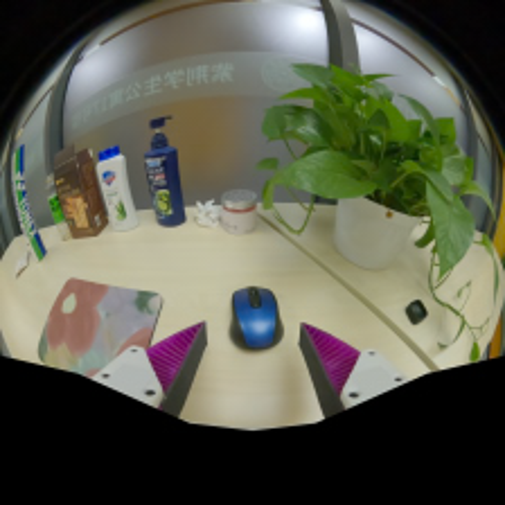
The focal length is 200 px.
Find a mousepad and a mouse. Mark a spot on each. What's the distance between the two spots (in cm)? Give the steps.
Mousepad: pixel (95, 334), depth ≈ 19.3 cm
Mouse: pixel (255, 323), depth ≈ 20.2 cm
Offset in the image plane ≈ 23.4 cm
Depth offset = 20.2 - 19.3 = 0.9 cm
Total distance = √(offset in the image plane² + depth offset²) = √(23.4² + 0.9²) = 23.4 cm
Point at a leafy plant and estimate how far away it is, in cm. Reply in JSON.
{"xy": [357, 143], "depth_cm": 24.0}
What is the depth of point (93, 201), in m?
0.356
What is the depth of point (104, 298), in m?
0.246
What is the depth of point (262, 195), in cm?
25.2
